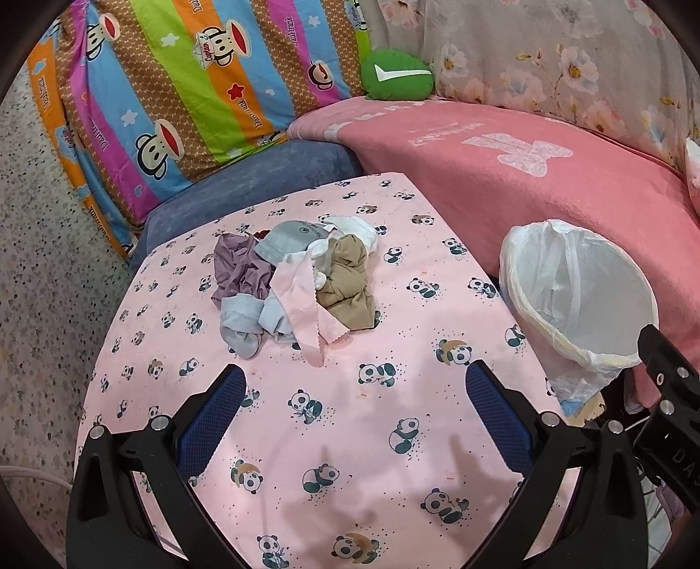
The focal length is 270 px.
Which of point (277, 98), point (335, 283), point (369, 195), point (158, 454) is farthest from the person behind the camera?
point (277, 98)

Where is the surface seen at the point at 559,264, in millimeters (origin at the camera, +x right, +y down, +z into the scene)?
(325, -37, 342)

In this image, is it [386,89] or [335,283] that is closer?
[335,283]

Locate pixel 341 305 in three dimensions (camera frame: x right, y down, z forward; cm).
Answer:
(-1.6, 1.9, 28.0)

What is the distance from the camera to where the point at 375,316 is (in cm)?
28.7

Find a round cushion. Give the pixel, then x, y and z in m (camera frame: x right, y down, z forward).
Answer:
(396, 75), at (0.186, -0.979, 0.955)

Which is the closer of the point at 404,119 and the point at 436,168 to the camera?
the point at 436,168

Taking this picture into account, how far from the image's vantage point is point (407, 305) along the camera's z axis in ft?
0.94

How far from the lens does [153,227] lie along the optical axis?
65.9 centimetres

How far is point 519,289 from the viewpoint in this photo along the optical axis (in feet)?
0.82

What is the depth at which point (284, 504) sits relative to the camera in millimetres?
165

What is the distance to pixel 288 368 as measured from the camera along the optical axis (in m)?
0.26

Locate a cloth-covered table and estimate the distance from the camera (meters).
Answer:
(333, 437), 0.205 meters

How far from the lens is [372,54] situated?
3.103 feet

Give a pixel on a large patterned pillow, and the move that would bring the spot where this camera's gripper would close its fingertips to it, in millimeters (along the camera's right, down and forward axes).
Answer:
(184, 87), offset (-591, -720, 458)

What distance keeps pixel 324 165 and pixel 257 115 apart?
0.43m

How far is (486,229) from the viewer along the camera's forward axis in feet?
1.59

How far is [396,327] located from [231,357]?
0.628 feet

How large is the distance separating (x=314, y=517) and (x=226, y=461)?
10.0 centimetres

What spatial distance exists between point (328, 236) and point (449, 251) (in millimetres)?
158

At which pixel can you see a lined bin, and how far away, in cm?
[573,302], 35.8 cm
